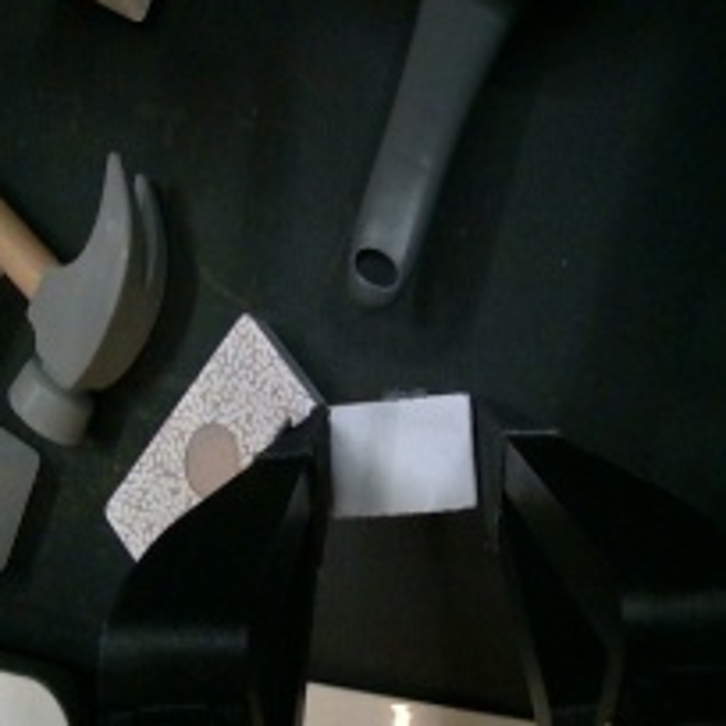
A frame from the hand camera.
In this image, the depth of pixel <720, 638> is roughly 7.0 centimeters.
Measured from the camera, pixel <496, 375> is 18.1 centimeters away.
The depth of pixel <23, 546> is 20.5 centimeters.
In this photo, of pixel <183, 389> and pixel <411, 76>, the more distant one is pixel <183, 389>.
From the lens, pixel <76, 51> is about 21.3 centimeters away.
